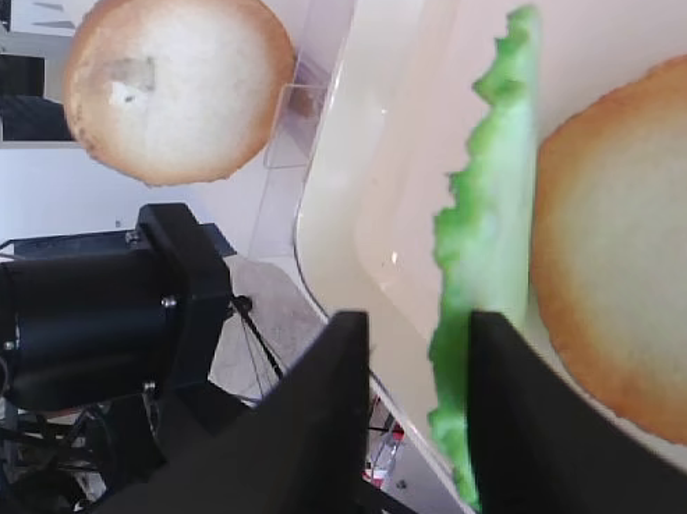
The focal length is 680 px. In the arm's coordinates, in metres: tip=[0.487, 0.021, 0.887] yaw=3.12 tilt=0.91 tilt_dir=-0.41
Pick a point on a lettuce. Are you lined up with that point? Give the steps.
Lettuce: at (492, 224)
Spot straight below the gripper: (656, 301)
Error right in the picture ≈ 0.007 m (measured parallel to the ground, though from here the point appears left of the landing spot)
Error up in the picture ≈ 0.023 m
Picture right, in the arm's axes = (cos(yaw), sin(yaw)) = (cos(3.12), sin(3.12)) = (-1.000, 0.022)
Picture up, in the arm's axes = (-sin(yaw), cos(yaw)) = (-0.022, -1.000)
Move = error right × picture right + error up × picture up = 0.007 × (-1.000, 0.022) + 0.023 × (-0.022, -1.000) = (-0.008, -0.023) m
Goal = tip + move = (0.487, 0.021) + (-0.008, -0.023) = (0.479, -0.002) m
Length of the move = √((-0.008)² + (-0.023)²) = 0.024 m
Lined up (within 0.02 m)? 0.024 ≥ 0.02, so no
